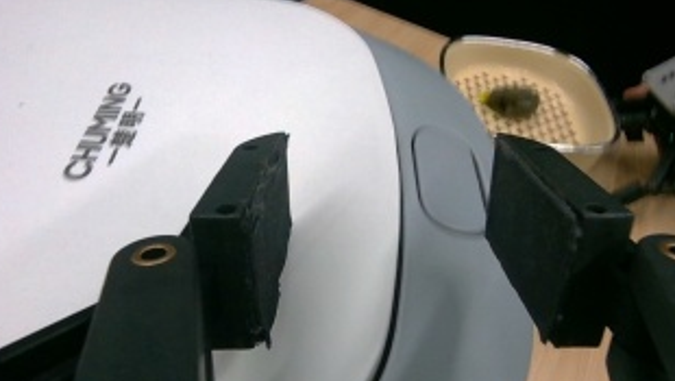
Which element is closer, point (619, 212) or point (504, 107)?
point (619, 212)

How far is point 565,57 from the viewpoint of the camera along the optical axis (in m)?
0.420

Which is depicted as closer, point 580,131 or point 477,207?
point 477,207

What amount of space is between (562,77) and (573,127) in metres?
0.061

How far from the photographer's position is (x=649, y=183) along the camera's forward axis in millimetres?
448

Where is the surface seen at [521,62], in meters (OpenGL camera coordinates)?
(0.173, 0.120, -0.433)

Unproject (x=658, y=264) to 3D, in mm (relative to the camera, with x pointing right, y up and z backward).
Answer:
(46, -11, -65)

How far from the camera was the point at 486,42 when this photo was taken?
0.427 meters

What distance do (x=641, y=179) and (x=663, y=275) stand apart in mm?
536

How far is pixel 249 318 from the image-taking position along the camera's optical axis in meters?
0.078

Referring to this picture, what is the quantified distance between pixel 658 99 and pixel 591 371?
288 millimetres

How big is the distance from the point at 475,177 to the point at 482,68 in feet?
1.060

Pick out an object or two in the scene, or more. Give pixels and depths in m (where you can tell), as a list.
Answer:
- container (571, 94): 0.410 m
- white lid (116, 142)

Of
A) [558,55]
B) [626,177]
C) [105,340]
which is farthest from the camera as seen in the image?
[626,177]

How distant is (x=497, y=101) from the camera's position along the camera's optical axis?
0.395 m

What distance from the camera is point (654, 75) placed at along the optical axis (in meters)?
0.434

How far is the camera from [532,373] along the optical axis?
359mm

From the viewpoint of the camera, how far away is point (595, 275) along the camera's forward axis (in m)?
0.074
